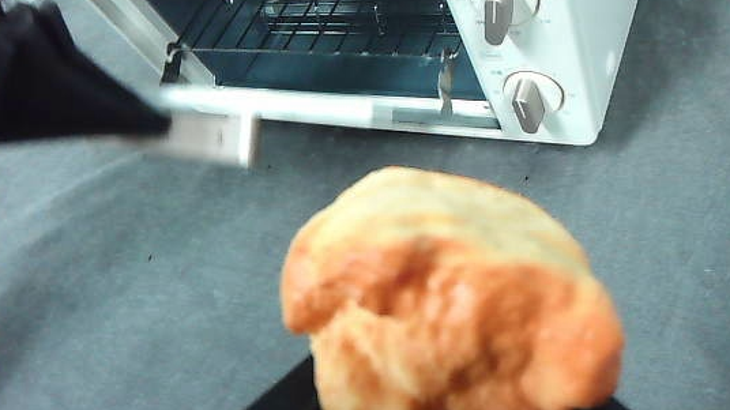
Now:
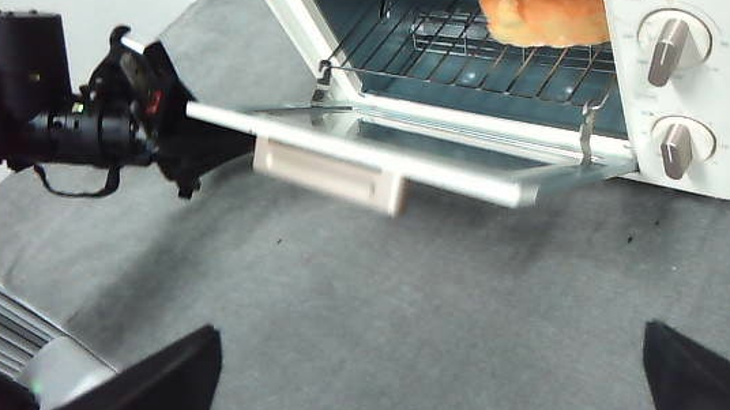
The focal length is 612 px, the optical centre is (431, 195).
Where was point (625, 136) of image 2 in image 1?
[482, 97]
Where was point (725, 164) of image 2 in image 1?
[575, 112]
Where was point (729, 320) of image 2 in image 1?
[601, 261]
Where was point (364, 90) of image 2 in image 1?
[219, 83]
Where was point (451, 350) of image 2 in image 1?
hidden
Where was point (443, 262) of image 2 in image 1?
hidden
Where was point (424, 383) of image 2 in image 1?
hidden
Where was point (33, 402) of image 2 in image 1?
out of view
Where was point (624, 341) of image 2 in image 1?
hidden
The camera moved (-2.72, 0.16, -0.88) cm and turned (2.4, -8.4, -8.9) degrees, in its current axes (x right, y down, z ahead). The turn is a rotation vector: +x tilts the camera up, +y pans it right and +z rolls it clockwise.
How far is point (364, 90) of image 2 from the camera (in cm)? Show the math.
Match in image 1: (219, 83)
Lens distortion: small
With the camera's turn undone = (219, 83) rotated by (-2.4, 8.4, 8.9) degrees = (333, 90)
Parallax in x = 333 - 364 = -31 px
Pixels from centre = 333 - 431 = -98 px
Depth = (focal length * move right - pixels from centre * move ahead) / parallax = (612 * (-2.72) - (-98) * (-0.88)) / (-31) = (-1664.64 - 86.24) / (-31) = -1750.88 / (-31) = 56.5 cm
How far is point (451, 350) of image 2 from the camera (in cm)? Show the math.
Match in image 1: hidden, so can't triangulate
Depth by eye ~ 42.0 cm
